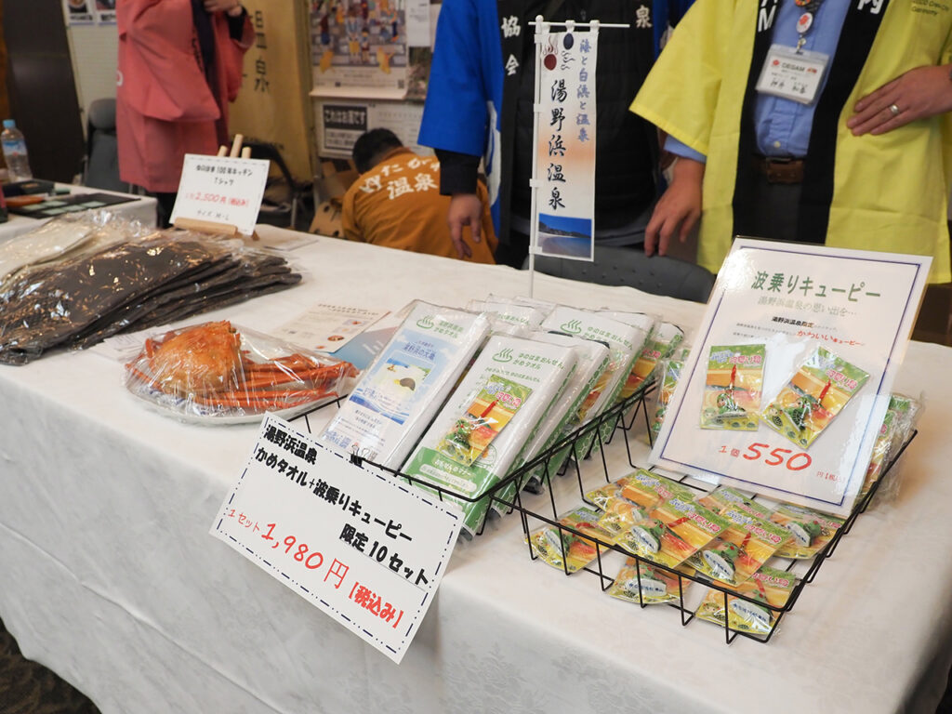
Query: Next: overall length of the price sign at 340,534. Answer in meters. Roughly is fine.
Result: 0.2 meters
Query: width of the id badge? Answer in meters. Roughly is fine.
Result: 0.1 meters
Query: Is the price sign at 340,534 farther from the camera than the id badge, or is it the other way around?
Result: the id badge
